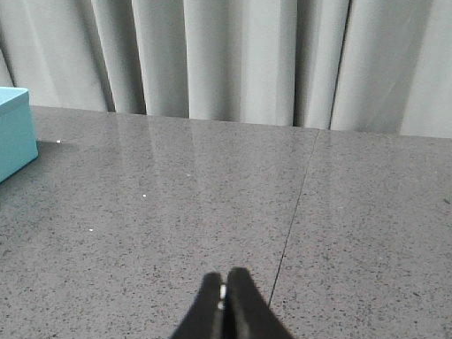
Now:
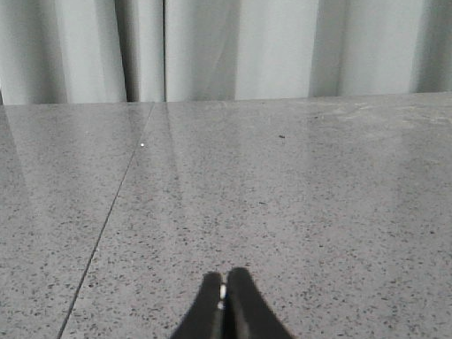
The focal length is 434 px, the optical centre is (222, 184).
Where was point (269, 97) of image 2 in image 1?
[438, 133]
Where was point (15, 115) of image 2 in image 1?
[197, 129]
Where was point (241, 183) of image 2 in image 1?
[397, 261]
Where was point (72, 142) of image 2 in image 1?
[246, 175]
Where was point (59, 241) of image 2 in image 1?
hidden
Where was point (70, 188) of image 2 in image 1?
[245, 235]
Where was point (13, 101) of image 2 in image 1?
[197, 115]
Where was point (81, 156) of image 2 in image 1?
[253, 195]
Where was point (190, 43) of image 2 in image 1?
[364, 77]
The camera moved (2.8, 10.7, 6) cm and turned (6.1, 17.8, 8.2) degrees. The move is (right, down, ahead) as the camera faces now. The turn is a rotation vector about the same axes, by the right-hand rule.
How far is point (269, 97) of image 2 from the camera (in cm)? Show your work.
In image 1: (438, 133)
Lens distortion: small
Corrected for the turn = (438, 133) rotated by (-6.1, -17.8, -8.2) degrees = (282, 164)
Shift in y = 164 - 97 = 67 px
Pixels from centre = 164 - 184 = -20 px
Depth = (focal length * move down - pixels from centre * move ahead) / shift = (434 * 10.7 - (-20) * 6) / 67 = (4643.8 - (-120)) / 67 = 4763.8 / 67 = 71.1 cm
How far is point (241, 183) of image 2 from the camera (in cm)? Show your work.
In image 1: (397, 261)
Lens distortion: small
Corrected for the turn = (397, 261) rotated by (-6.1, -17.8, -8.2) degrees = (268, 287)
Shift in y = 287 - 183 = 104 px
Pixels from centre = 287 - 184 = 103 px
Depth = (focal length * move down - pixels from centre * move ahead) / shift = (434 * 10.7 - 103 * 6) / 104 = (4643.8 - 618) / 104 = 4025.8 / 104 = 38.7 cm
